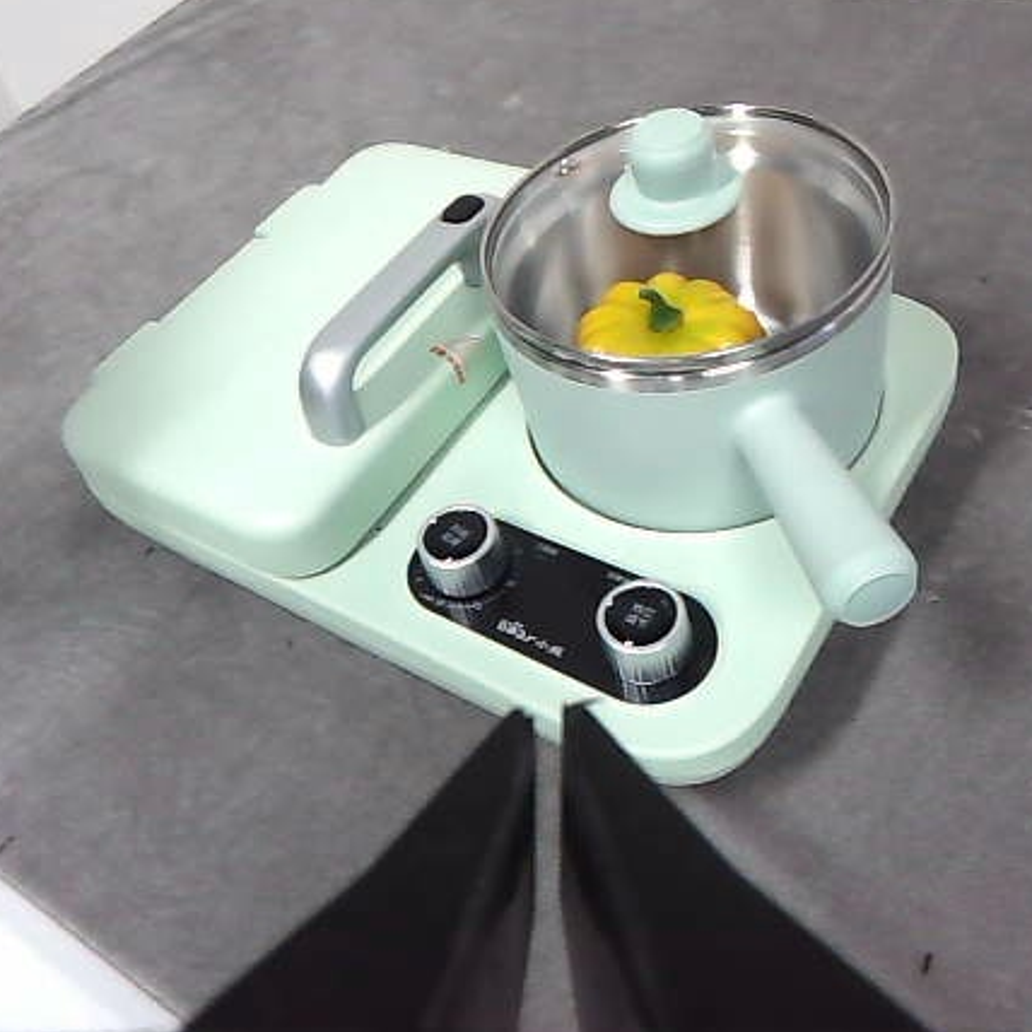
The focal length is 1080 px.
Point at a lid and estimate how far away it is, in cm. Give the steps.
Pixel: (767, 203)
Endpoints: (486, 265), (892, 228)
Size in the image = √((892 - 486)² + (265 - 228)²) = 408 px
Real size ≈ 15.0 cm
Depth = focal length × real size / size in the image = 1080 × 15.0 / 408 = 39.7 cm
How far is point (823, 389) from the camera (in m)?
0.393
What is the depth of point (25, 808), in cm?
47.3
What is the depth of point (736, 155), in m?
0.434
